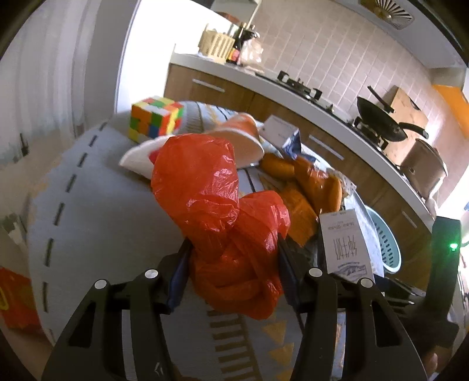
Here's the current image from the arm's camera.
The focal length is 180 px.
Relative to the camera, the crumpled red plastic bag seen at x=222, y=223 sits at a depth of 4 in.
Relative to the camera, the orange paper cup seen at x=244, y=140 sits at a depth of 8 in.
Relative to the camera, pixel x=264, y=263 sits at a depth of 4 in.
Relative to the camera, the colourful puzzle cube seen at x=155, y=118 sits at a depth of 7 in.
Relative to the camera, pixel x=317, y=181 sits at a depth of 9 in.
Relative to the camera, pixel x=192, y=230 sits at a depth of 4 in.
